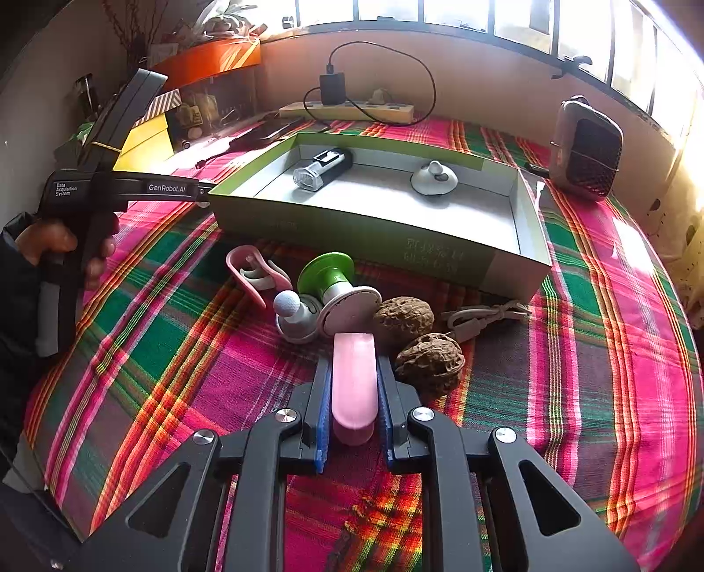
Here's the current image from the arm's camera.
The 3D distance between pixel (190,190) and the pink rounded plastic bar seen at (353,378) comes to 17.2 cm.
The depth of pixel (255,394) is 12.1 cm.
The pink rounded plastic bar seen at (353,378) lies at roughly 10.3 cm from the camera.
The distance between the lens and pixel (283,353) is 13.6 cm.
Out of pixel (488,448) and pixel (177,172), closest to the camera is pixel (488,448).
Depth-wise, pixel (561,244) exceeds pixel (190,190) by 2.8 cm.
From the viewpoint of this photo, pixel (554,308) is 14.5 cm away.
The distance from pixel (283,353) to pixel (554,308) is 17.5 cm.
